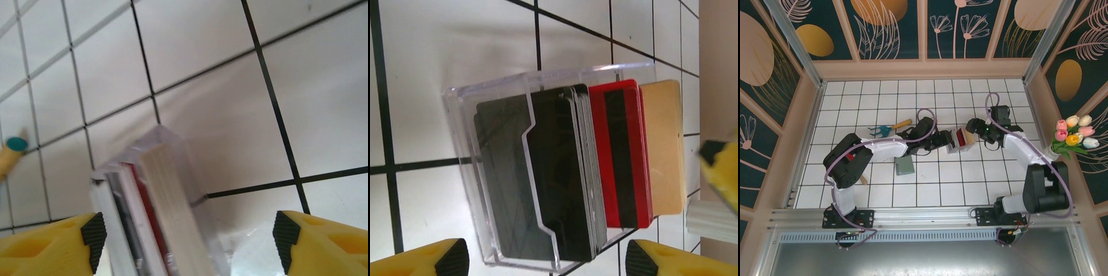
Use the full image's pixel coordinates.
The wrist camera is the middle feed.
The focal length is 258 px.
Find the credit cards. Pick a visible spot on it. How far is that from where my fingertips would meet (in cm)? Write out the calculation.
Where the fingertips would meet: at (547, 250), depth ≈ 9.4 cm
Credit cards: at (622, 156), depth ≈ 15.7 cm
Ahead = object depth − fingertip depth = 15.7 − 9.4 = 6.3 cm
Right of the fingertips ≈ 4.7 cm
Down from the fingertips ≈ -3.5 cm
Straight-line distance = √(ahead² + right² + down²) = √(6.3² + 4.7² + (-3.5)²) = 8.6 cm
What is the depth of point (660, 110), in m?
0.16
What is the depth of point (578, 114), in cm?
11.9
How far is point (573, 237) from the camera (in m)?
0.12
